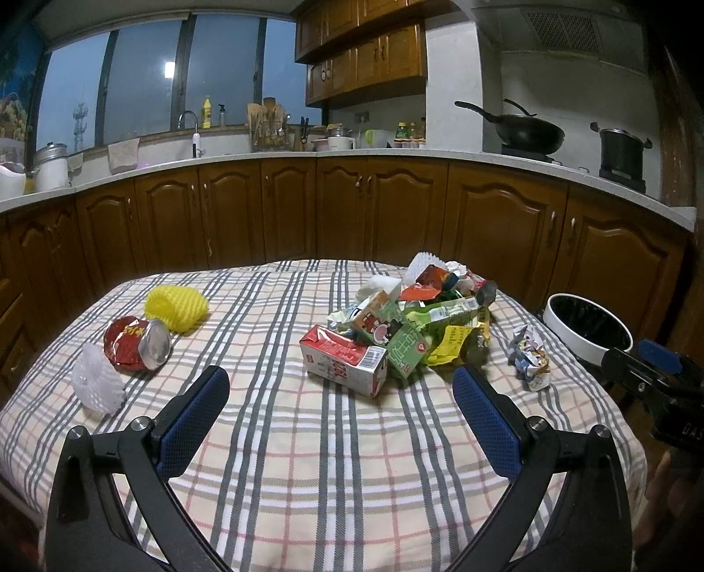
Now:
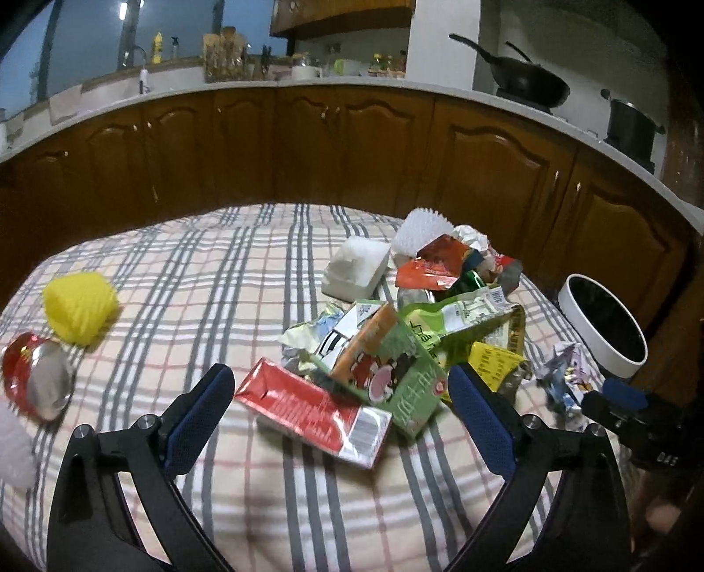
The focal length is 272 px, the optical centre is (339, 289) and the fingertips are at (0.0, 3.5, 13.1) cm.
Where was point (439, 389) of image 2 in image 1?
[421, 348]
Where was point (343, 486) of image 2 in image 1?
[359, 405]
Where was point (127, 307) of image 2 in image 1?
[215, 314]
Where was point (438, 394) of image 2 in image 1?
[420, 351]
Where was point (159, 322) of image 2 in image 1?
[241, 322]
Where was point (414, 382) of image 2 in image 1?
[403, 339]
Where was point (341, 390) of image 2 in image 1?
[358, 333]
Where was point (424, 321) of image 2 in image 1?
[417, 318]
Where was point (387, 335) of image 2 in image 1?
[383, 306]
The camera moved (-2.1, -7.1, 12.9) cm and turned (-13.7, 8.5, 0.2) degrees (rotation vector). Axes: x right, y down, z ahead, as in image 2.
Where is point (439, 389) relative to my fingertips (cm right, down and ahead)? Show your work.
Same point in image 1: (421, 348)
Lens distortion: large, but it mostly cancels out here
Corrected for the turn = (421, 348) rotated by (13.7, -8.5, -0.2) degrees = (377, 281)
Disparity in y = 281 - 389 = -108 px
Pixels from centre = 281 - 289 = -8 px
Depth = (focal length * move down - pixels from centre * move ahead) / disparity = (272 * (-7.1) - (-8) * 12.9) / (-108) = (-1931.2 - (-103.2)) / (-108) = -1828 / (-108) = 16.9 cm
Right of the camera ≈ 6.9 cm
Down from the camera ≈ 6.9 cm
Offset = (right, down, depth) - fingertips = (6.9, 6.9, 16.9) - (0.0, 3.5, 13.1) = (6.9, 3.4, 3.8) cm
Between the fingers? no
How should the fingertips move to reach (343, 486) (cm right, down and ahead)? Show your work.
Same point in image 1: (359, 405)
Lens distortion: too large to triangulate
Estimated depth ≈ 13.6 cm
Right of the camera ≈ 0.2 cm
Down from the camera ≈ 12.2 cm
Offset = (right, down, depth) - fingertips = (0.2, 12.2, 13.6) - (0.0, 3.5, 13.1) = (0.2, 8.7, 0.5) cm
Between the fingers? no
